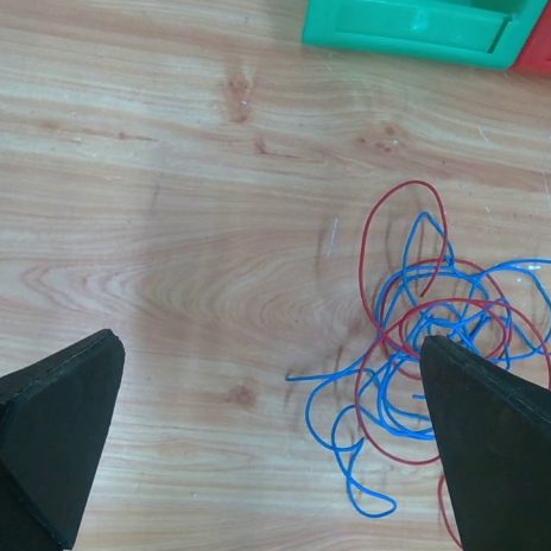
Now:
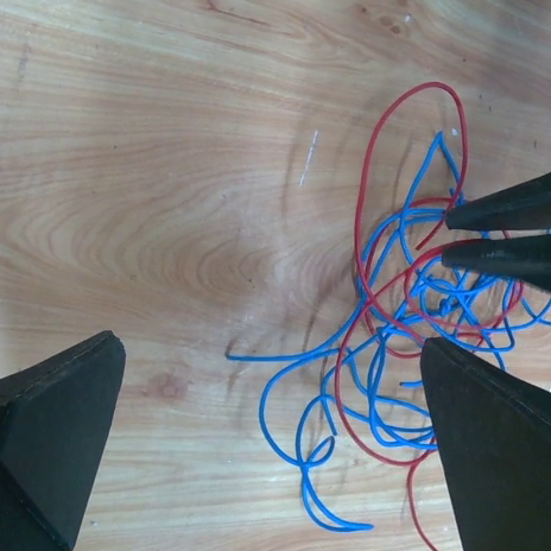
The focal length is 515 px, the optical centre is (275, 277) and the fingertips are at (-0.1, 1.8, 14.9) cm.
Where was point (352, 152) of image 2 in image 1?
[363, 231]
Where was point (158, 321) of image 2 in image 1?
[235, 348]
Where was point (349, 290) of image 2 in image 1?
[370, 328]
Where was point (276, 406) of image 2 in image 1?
[323, 416]
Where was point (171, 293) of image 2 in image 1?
[243, 330]
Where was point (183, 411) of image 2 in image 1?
[254, 414]
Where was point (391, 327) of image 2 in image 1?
[404, 355]
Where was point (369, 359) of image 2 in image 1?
[388, 378]
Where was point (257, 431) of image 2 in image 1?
[308, 434]
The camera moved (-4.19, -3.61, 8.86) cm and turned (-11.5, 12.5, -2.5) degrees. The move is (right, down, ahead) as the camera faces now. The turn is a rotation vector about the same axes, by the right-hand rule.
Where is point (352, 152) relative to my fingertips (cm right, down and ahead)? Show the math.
Match in image 1: (363, 231)
Lens distortion: small
Without the rotation = (363, 231) rotated by (11.5, -12.5, 2.5) degrees = (255, 126)
Parallax in x = 255 - 352 = -97 px
Pixels from centre = 255 - 275 = -20 px
Depth = (focal length * move right - pixels from centre * move ahead) / parallax = (515 * (-4.19) - (-20) * 8.86) / (-97) = (-2157.85 - (-177.2)) / (-97) = -1980.65 / (-97) = 20.4 cm
Right of the camera = (x - centre x) * depth / focal length = (352 - 275) * 20.4 / 515 = 3.1 cm
Down from the camera = (y - centre y) * depth / focal length = (152 - 277) * 20.4 / 515 = -5.0 cm
Offset = (right, down, depth) - fingertips = (3.1, -5.0, 20.4) - (-0.1, 1.8, 14.9) = (3.2, -6.8, 5.5) cm
If I closed now, would that point be between the fingertips? no
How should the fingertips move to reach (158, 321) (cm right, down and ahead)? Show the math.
Match in image 1: (235, 348)
Lens distortion: small
Without the rotation = (235, 348) rotated by (11.5, -12.5, 2.5) degrees = (118, 240)
Parallax in y = 240 - 321 = -81 px
Pixels from centre = 240 - 277 = -37 px
Depth = (focal length * move down - pixels from centre * move ahead) / parallax = (515 * (-3.61) - (-37) * 8.86) / (-81) = (-1859.15 - (-327.82)) / (-81) = -1531.33 / (-81) = 18.9 cm
Right of the camera = (x - centre x) * depth / focal length = (158 - 275) * 18.9 / 515 = -4.3 cm
Down from the camera = (y - centre y) * depth / focal length = (321 - 277) * 18.9 / 515 = 1.6 cm
Offset = (right, down, depth) - fingertips = (-4.3, 1.6, 18.9) - (-0.1, 1.8, 14.9) = (-4.2, -0.2, 4.0) cm
If I closed now, would that point be between the fingertips? no
